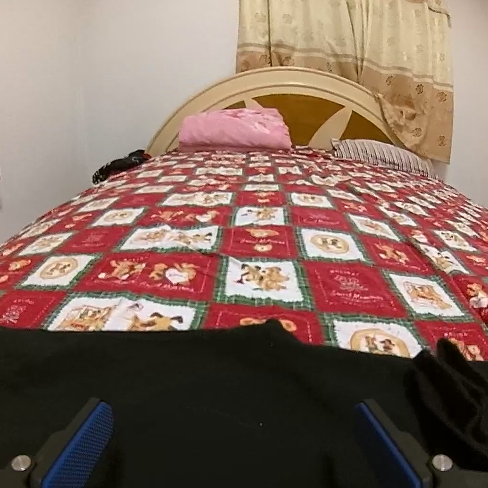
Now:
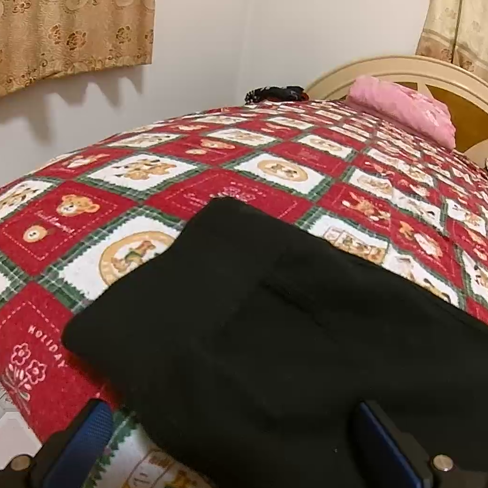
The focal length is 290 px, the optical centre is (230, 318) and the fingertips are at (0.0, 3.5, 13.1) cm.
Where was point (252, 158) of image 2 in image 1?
[39, 267]
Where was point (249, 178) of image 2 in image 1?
[28, 291]
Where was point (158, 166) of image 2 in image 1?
out of view
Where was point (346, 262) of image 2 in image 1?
[49, 341]
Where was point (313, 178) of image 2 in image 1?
[81, 264]
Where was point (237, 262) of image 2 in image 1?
out of view
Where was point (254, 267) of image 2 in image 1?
out of view
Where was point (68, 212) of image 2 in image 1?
out of view
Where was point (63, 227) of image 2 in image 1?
out of view
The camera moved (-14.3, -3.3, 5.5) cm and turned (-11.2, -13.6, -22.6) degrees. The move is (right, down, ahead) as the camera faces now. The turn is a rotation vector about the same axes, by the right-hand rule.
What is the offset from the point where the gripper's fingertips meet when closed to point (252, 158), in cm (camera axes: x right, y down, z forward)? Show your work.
In image 1: (39, 267)
Lens distortion: too large to triangulate
Estimated depth ≈ 28.2 cm
Right of the camera ≈ 2.3 cm
Down from the camera ≈ -17.5 cm
Offset = (right, down, depth) − fingertips = (2.3, -17.5, 28.2) − (0.0, 3.5, 13.1) = (2.3, -21.0, 15.1) cm
Between the fingers? no
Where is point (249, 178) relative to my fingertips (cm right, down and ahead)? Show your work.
In image 1: (28, 291)
Lens distortion: too large to triangulate
Estimated depth ≈ 24.3 cm
Right of the camera ≈ 1.7 cm
Down from the camera ≈ -12.7 cm
Offset = (right, down, depth) − fingertips = (1.7, -12.7, 24.3) − (0.0, 3.5, 13.1) = (1.7, -16.2, 11.2) cm
Between the fingers? no
